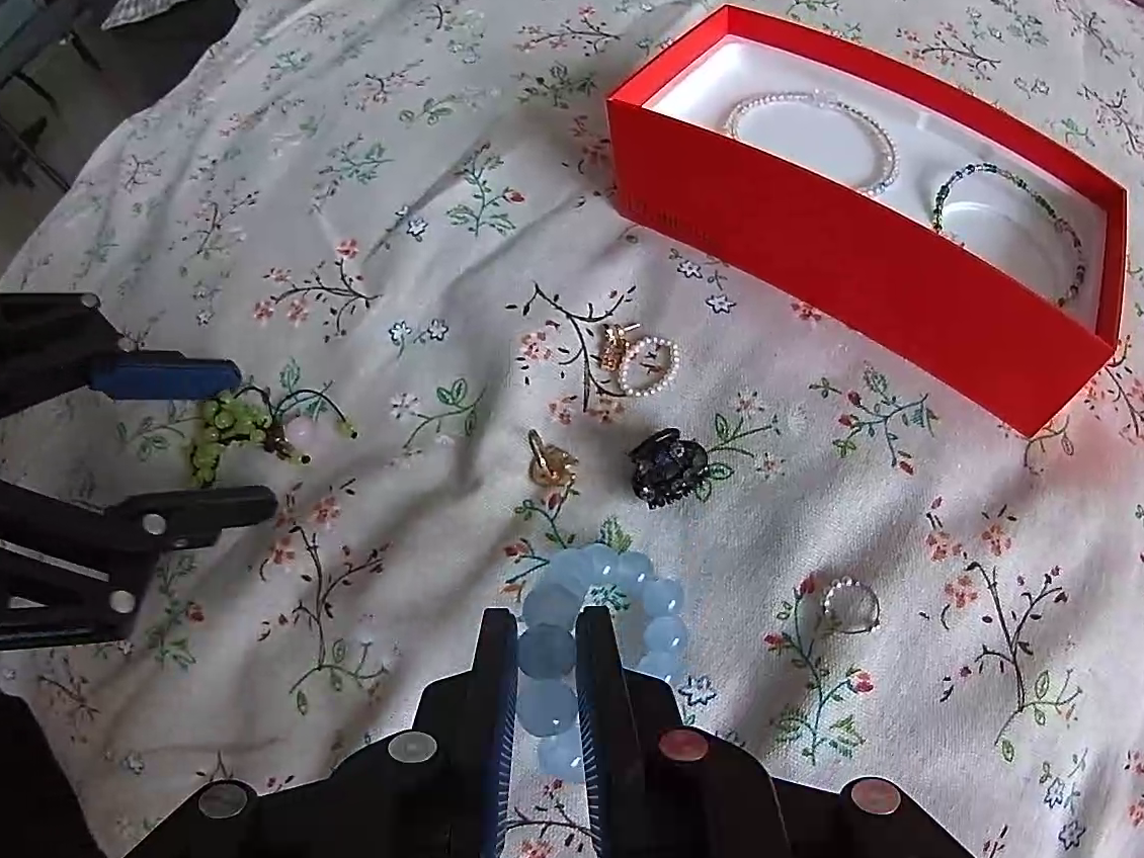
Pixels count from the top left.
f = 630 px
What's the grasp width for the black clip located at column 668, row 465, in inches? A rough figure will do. 1 in or so.
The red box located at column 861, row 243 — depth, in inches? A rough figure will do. Roughly 6 in from the viewpoint.
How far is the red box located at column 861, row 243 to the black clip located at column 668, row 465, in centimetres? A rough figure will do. My estimate is 9 cm.
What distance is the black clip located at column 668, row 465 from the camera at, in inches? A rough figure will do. Roughly 7 in.
